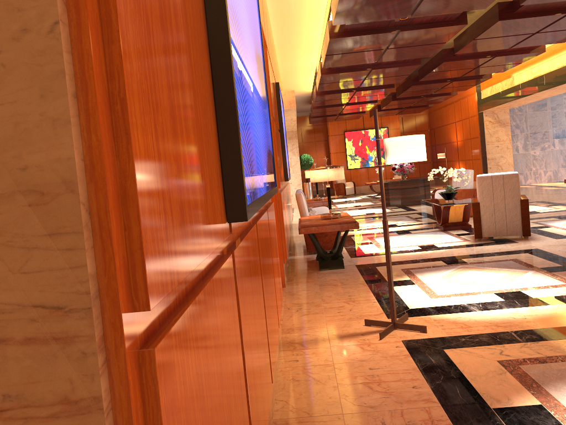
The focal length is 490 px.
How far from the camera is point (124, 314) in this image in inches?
23.8

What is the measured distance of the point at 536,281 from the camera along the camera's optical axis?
463 centimetres

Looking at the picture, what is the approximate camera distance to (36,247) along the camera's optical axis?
0.58 meters

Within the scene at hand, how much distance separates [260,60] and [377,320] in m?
2.29

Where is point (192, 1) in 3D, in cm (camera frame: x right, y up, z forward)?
(-21, 45, 115)

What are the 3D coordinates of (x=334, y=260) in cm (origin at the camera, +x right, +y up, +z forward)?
(65, -86, 620)

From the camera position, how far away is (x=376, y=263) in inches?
246

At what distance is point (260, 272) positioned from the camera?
2186 mm

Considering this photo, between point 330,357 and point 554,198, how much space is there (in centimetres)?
1079

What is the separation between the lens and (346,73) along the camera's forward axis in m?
10.7

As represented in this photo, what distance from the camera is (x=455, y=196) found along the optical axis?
9320 millimetres

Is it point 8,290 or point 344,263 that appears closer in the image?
point 8,290

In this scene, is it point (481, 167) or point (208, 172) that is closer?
point (208, 172)

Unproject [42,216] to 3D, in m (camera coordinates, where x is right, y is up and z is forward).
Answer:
(-0.28, -0.03, 0.57)

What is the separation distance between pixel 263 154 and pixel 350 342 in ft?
5.86

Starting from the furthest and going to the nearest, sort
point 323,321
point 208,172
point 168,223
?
point 323,321 → point 208,172 → point 168,223

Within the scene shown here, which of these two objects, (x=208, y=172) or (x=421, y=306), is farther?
(x=421, y=306)

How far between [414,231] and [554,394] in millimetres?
6357

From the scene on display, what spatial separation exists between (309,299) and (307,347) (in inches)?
51.6

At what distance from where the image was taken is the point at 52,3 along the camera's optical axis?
56 centimetres

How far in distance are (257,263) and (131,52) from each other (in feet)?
4.92

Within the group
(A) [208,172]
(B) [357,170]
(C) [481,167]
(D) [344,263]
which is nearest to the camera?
(A) [208,172]

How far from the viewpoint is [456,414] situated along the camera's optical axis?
7.83ft
